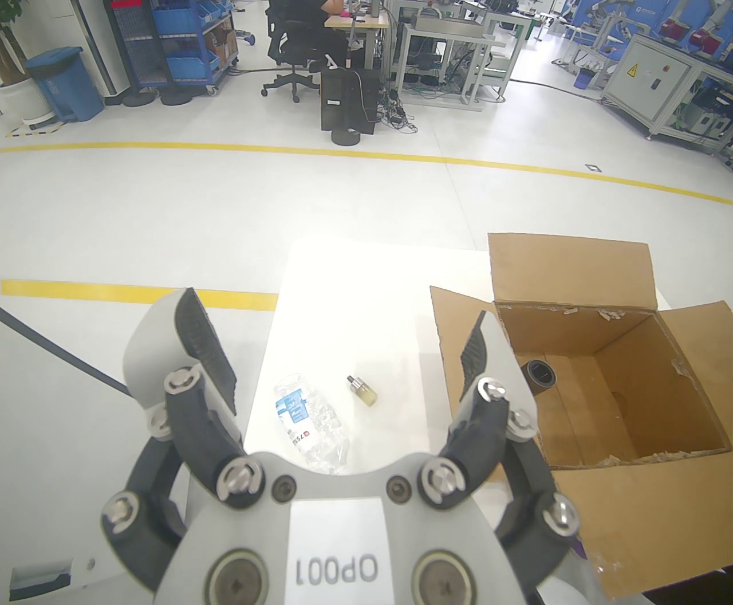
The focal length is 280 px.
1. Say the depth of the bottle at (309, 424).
~41.0 centimetres.
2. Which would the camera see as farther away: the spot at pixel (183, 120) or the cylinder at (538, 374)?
The spot at pixel (183, 120).
